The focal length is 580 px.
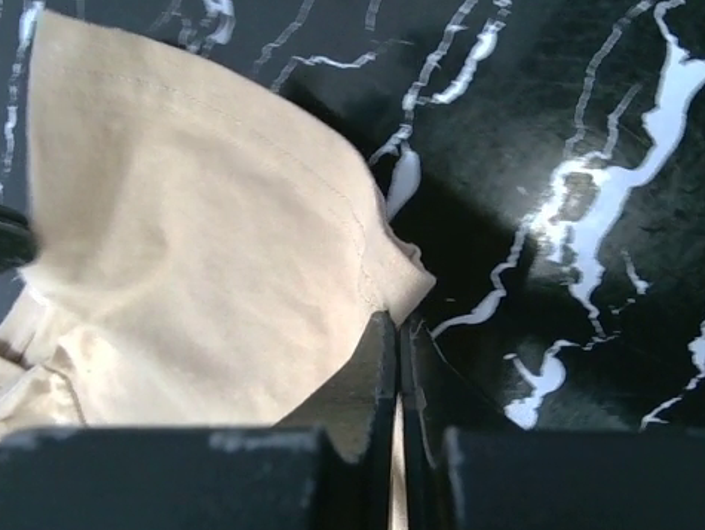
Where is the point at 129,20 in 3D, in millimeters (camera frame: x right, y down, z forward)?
(-94, -104, 252)

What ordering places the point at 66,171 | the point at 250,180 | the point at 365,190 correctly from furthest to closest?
1. the point at 66,171
2. the point at 250,180
3. the point at 365,190

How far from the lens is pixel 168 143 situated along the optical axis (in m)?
0.210

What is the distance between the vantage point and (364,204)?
0.171 metres

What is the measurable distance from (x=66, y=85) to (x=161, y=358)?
10.5 centimetres

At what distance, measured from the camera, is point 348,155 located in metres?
0.175

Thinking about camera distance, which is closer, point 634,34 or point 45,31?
point 634,34

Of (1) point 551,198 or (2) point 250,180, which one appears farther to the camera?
(2) point 250,180

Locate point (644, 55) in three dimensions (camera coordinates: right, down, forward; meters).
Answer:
(0.068, -0.049, 0.128)

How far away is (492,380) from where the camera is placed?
16.4 centimetres

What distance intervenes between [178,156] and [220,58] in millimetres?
41

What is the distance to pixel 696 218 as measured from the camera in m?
0.126

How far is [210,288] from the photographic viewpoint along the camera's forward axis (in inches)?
8.41

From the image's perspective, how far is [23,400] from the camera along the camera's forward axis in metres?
0.315

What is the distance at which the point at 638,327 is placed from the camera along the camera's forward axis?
13.6 cm

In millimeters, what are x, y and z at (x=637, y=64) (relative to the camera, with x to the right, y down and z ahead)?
(67, -47, 129)

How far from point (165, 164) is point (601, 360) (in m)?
0.159

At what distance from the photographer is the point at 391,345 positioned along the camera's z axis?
120 mm

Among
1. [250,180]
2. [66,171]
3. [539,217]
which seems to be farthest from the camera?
[66,171]

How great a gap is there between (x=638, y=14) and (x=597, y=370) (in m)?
0.087

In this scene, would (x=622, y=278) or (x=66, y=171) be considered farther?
(x=66, y=171)

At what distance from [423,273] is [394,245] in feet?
0.038

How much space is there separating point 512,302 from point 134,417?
18.9 cm
